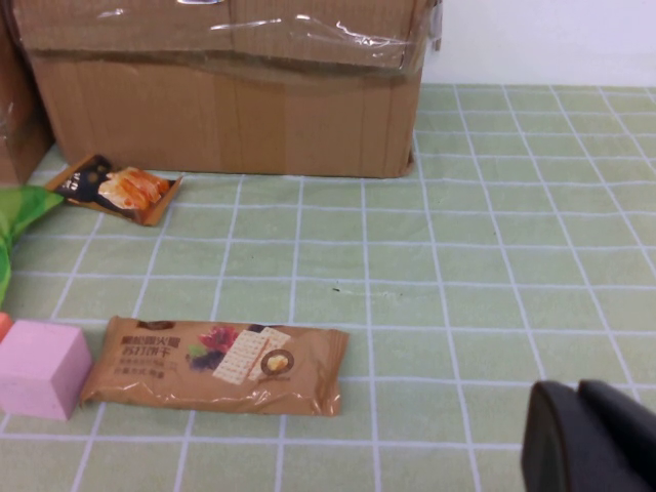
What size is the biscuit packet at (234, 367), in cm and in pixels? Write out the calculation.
Real size ≈ 12.7 cm
Endpoints: (98, 360), (337, 373)
Size in the image = √((337 − 98)² + (373 − 360)²) = 239 px
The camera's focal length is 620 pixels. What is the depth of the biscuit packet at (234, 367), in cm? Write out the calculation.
Distance = focal length × real size / size in the image = 620 × 12.7 / 239 = 32.9 cm
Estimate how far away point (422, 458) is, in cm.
31.1
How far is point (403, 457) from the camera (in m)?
0.312
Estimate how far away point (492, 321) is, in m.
0.383
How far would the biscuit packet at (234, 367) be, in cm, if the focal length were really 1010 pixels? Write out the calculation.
Distance = focal length × real size / size in the image = 1010 × 12.7 / 239 = 53.7 cm
